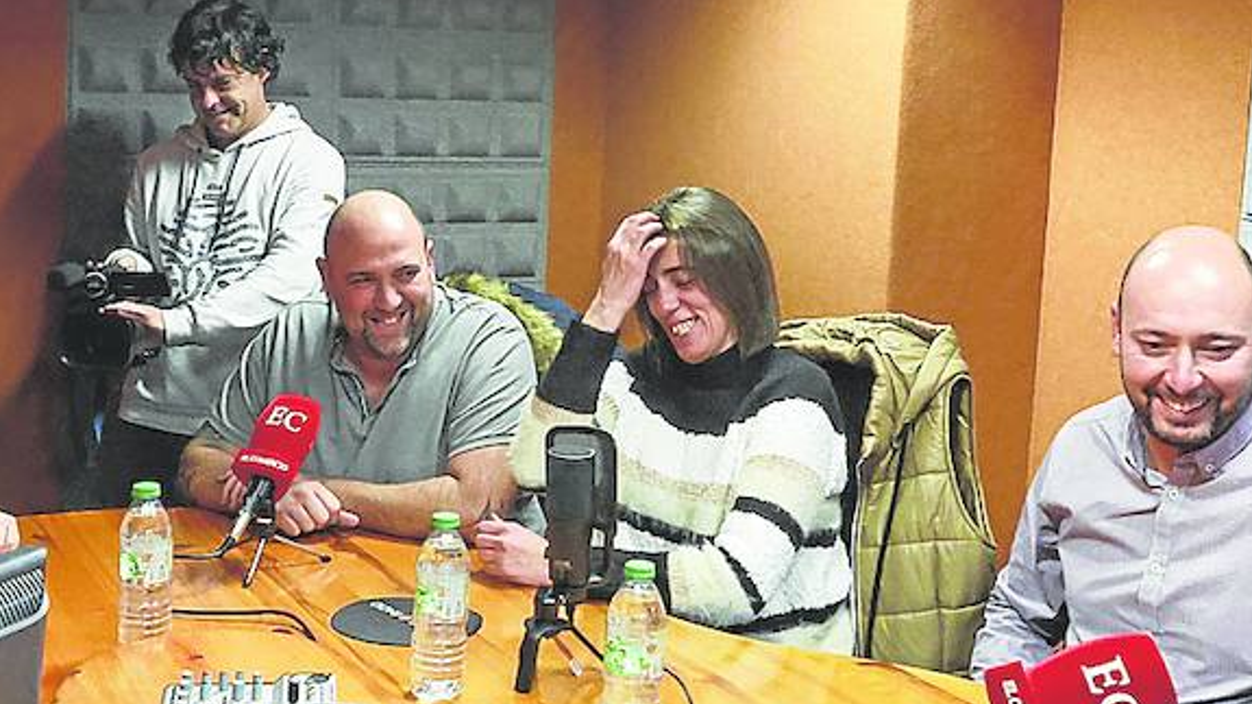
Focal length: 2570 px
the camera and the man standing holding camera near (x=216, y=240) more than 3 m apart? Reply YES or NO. YES
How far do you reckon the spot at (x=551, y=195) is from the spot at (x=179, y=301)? 1.14 m
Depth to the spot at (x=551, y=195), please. 5.34 m
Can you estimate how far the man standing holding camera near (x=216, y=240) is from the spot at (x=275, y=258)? 0.16 m
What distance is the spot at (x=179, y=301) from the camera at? 4.49 m
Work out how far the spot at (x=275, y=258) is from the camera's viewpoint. 4.38 m
